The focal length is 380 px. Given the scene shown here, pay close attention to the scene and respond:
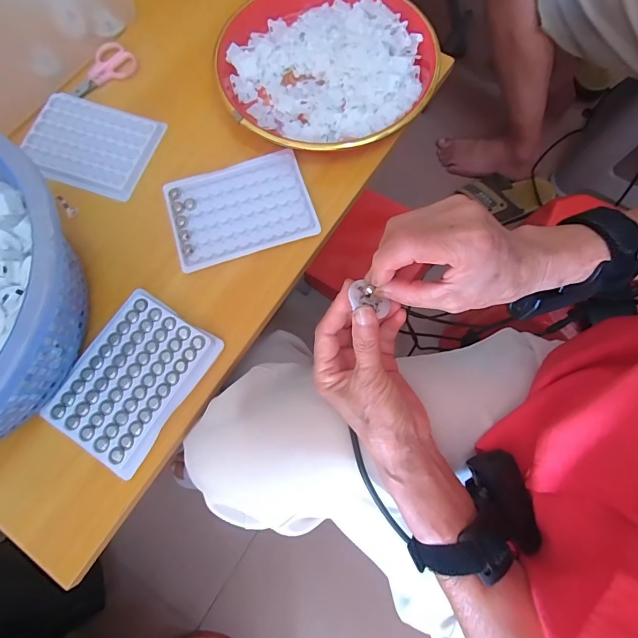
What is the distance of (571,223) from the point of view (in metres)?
0.277

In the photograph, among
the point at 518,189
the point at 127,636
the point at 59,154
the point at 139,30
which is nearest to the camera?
the point at 59,154

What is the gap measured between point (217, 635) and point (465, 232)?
2.692ft

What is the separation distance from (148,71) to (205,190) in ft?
0.552

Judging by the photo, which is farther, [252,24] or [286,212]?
[252,24]

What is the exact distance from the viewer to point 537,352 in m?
0.373

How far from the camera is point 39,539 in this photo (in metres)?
0.290

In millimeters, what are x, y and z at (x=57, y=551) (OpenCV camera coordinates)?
(-198, 176, 288)

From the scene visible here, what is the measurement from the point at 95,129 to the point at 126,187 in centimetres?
7.3

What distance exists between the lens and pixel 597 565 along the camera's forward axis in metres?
0.222

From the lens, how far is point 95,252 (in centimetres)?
35.6

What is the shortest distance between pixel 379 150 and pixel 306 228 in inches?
4.22

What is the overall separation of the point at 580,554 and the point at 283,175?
371 mm

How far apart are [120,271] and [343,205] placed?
215 millimetres

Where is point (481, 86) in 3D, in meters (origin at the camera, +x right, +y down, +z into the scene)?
(0.418, -0.597, 0.977)

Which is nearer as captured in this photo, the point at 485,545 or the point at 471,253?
the point at 471,253

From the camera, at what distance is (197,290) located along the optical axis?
13.31 inches

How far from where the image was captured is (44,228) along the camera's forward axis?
243 mm

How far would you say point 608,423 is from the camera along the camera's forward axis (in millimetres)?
248

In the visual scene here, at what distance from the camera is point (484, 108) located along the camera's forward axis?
0.975m

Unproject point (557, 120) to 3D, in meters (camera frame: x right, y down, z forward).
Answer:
(0.605, -0.505, 0.966)

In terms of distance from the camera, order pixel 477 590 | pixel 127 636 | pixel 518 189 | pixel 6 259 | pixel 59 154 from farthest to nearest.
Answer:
pixel 518 189
pixel 127 636
pixel 59 154
pixel 6 259
pixel 477 590

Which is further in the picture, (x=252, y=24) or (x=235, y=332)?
(x=252, y=24)
